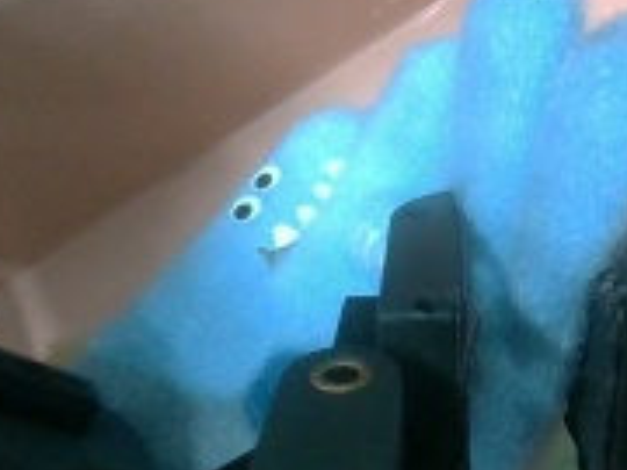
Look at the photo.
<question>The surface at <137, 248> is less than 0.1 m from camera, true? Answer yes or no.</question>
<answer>No.</answer>
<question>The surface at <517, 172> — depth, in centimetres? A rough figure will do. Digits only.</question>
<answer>9</answer>
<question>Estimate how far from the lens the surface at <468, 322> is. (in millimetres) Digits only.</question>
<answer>80</answer>
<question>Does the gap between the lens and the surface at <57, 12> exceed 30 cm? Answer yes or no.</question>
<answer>No.</answer>
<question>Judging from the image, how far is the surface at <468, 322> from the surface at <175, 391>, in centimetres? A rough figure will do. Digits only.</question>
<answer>4</answer>
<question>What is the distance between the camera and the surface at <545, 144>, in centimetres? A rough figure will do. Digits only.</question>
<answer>9</answer>
